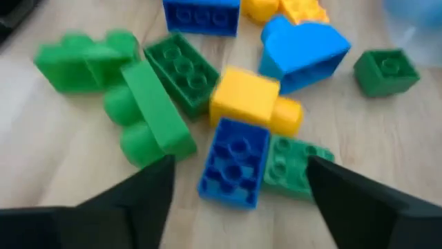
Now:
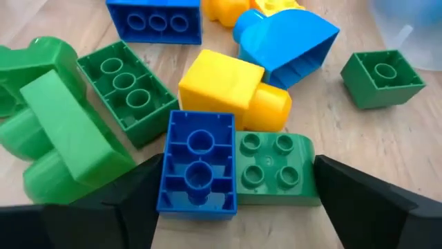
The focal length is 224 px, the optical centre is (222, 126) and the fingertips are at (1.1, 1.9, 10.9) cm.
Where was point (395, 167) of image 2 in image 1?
[393, 144]
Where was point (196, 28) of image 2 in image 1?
[234, 24]
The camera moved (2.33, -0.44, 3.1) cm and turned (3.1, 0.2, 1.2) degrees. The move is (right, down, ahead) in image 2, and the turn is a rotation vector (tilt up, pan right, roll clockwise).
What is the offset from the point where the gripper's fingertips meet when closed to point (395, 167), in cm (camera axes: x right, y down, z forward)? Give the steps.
In image 1: (393, 144)
Lens distortion: small, but the point shifts too little to triangulate reliably
Depth by eye: about 11.6 cm
Right of the camera: about 9.1 cm
Down from the camera: about 2.2 cm
From the fingertips = (right, down, depth) - fingertips = (9.1, 2.2, 11.6) - (1.1, 1.9, 10.9) = (8.0, 0.3, 0.7) cm
Between the fingers? no
